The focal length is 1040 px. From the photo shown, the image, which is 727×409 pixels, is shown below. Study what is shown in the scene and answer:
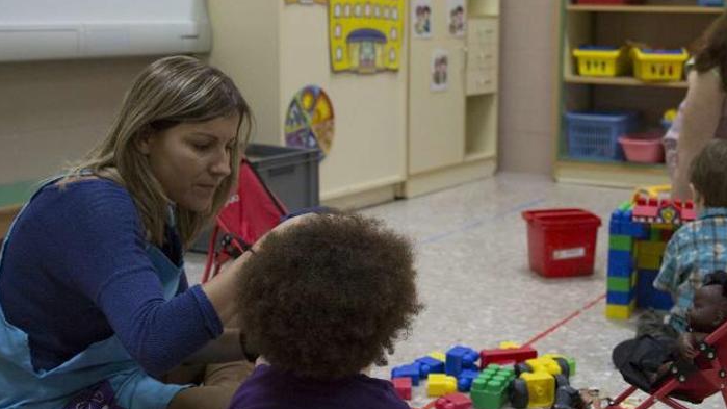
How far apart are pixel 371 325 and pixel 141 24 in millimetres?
3304

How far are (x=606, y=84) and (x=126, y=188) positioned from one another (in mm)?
4994

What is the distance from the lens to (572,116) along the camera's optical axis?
6145 mm

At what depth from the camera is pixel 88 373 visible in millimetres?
1924

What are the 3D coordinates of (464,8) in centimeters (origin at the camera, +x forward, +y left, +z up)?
(593, -57, 111)

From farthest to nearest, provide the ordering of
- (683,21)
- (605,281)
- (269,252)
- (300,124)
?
(683,21) → (300,124) → (605,281) → (269,252)

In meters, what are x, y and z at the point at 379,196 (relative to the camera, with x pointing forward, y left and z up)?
(5.56, -0.08, 0.04)

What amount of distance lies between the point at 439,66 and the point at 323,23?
1062 millimetres

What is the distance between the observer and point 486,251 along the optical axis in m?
4.44

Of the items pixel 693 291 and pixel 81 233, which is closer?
pixel 81 233

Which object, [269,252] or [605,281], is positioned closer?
[269,252]

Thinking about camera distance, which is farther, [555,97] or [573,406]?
[555,97]

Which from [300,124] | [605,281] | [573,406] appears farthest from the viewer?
[300,124]

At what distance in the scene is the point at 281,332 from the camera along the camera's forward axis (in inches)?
57.4

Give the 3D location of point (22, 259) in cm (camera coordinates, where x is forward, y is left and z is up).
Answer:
(183, 60, -10)

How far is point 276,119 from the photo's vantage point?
4.74 metres

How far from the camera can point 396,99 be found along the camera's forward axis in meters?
5.48

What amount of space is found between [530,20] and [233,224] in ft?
12.1

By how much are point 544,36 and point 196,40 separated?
245 cm

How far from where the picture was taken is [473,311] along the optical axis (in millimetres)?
3579

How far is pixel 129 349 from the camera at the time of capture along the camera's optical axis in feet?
5.36

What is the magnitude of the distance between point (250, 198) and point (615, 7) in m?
3.40

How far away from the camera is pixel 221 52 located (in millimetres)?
4894
